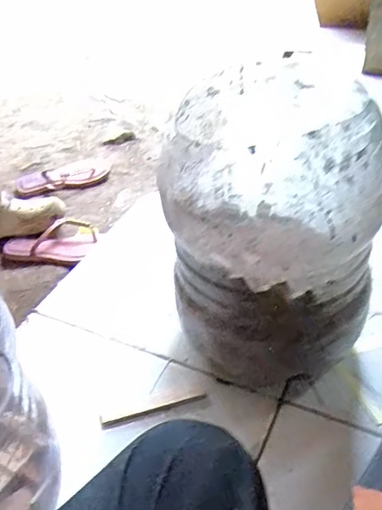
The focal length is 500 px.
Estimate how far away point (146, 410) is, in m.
0.61
